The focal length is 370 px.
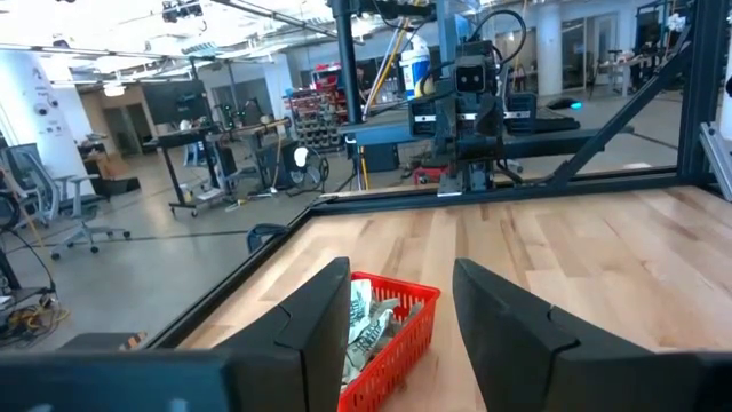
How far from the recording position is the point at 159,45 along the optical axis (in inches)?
145.69

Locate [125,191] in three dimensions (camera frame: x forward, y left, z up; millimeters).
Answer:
(3984, 2647, 191)

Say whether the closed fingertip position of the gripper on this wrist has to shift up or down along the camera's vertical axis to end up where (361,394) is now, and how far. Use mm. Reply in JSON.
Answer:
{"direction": "down", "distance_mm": 105}

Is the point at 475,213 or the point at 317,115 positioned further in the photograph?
the point at 317,115

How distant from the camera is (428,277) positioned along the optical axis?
0.388m

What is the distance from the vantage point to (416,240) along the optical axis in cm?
46.5

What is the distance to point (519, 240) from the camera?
1.379 ft

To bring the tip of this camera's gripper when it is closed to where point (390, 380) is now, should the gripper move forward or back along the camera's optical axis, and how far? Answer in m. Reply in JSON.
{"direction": "forward", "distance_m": 0.159}

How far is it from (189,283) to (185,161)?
173.7 cm

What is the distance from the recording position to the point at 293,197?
3.087 meters

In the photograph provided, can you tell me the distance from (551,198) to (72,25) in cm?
466.7

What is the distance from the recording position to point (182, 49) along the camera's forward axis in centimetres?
370.9

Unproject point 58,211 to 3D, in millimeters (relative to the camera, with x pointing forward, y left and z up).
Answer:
(3410, 2890, -17)

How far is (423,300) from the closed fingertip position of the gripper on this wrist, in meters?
0.217

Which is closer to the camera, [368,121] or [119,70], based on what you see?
[368,121]

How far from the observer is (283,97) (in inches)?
143.11

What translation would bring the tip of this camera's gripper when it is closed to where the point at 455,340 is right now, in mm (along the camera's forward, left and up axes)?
(193, -61, -88)

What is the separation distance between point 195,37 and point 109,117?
52.36 inches

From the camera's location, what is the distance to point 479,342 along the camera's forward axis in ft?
0.281

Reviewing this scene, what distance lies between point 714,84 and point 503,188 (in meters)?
0.356

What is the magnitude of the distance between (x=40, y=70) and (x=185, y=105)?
1.547m

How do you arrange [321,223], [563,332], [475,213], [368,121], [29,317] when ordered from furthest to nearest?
[29,317], [368,121], [321,223], [475,213], [563,332]

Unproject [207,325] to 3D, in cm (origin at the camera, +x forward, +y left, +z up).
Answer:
(38.5, 16.9, -12.1)

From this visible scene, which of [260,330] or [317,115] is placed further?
[317,115]

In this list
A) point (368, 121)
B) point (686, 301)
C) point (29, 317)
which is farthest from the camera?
point (29, 317)

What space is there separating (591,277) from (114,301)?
2420mm

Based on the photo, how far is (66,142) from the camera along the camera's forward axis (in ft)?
12.027
